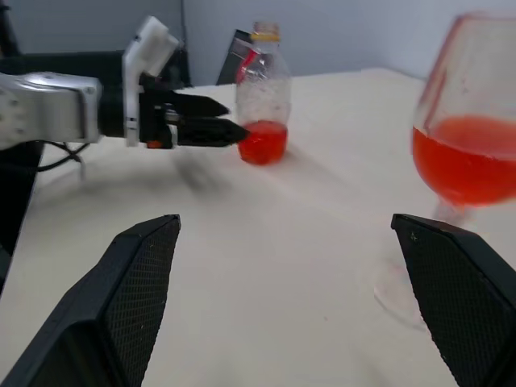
To fit around the bottle, the fingers should spread 7 cm.
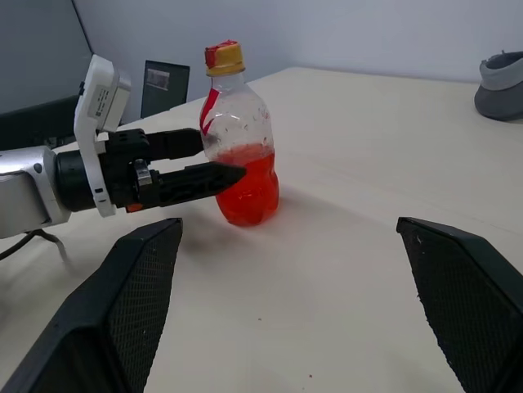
To fit around the tan cap, the fingers should spread 3 cm.
